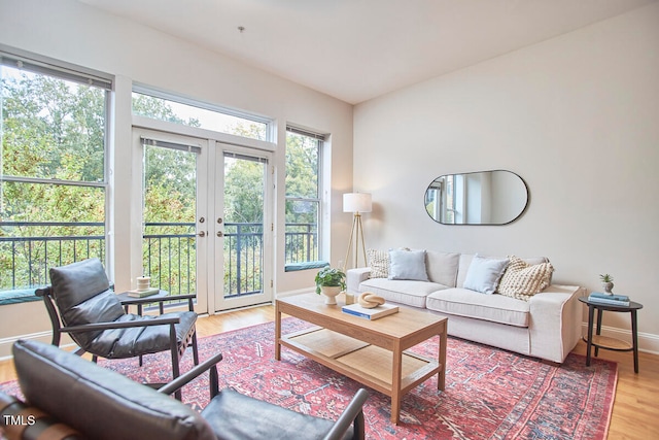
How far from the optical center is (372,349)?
2336 millimetres

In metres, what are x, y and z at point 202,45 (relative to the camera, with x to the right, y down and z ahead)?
(-1.40, -1.92, 3.53)

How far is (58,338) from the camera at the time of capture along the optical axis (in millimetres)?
1803

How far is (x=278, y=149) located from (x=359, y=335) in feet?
9.65

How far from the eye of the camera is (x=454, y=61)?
3.77m

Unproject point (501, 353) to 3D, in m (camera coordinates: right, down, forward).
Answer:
(1.46, 1.13, 2.71)

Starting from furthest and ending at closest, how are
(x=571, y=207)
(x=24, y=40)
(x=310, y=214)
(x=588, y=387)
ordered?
(x=310, y=214), (x=571, y=207), (x=24, y=40), (x=588, y=387)

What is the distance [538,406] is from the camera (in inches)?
76.0

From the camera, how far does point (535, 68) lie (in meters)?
3.37

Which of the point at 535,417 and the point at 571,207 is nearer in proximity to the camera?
the point at 535,417

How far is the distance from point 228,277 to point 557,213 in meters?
3.69

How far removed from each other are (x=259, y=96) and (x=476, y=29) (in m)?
2.52

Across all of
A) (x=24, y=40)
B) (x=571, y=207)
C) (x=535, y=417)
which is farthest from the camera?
(x=571, y=207)

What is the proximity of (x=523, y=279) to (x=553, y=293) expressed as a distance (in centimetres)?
24

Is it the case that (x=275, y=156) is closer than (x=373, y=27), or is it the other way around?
(x=373, y=27)

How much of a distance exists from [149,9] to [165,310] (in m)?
2.91

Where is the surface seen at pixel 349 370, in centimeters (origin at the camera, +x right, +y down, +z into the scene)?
(13, 95, 202)

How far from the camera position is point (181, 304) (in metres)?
3.46

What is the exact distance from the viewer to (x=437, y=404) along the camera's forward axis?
1.94m

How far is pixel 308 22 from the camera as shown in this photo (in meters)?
3.07

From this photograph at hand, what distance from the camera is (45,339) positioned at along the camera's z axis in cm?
268

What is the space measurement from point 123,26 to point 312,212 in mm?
3032

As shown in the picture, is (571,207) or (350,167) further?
(350,167)
